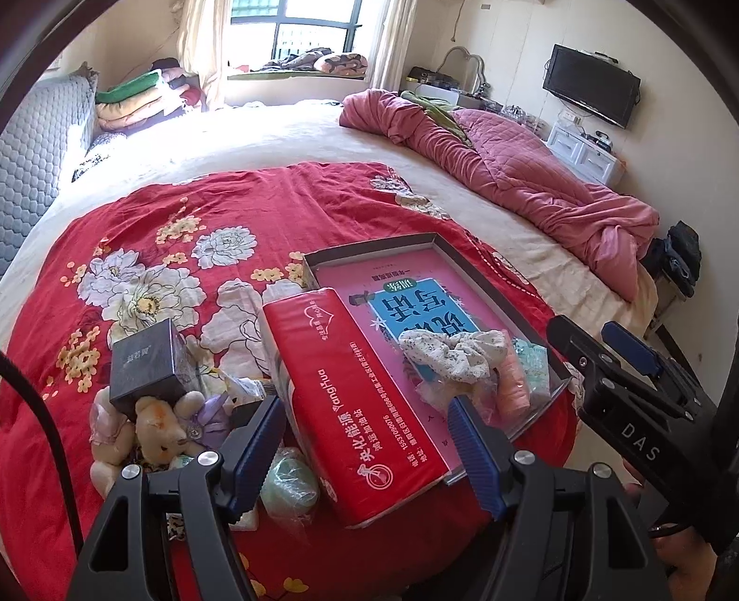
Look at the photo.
**What's the z-distance of the spot at 542,179 from the camera in centimeters?**
~69.2 centimeters.

**the depth at the spot at 306,199 in centimeters?**
~53.5 centimeters.

**How far away from the viewer does the spot at 213,159 sit in centimeters?**
~67.7 centimeters.

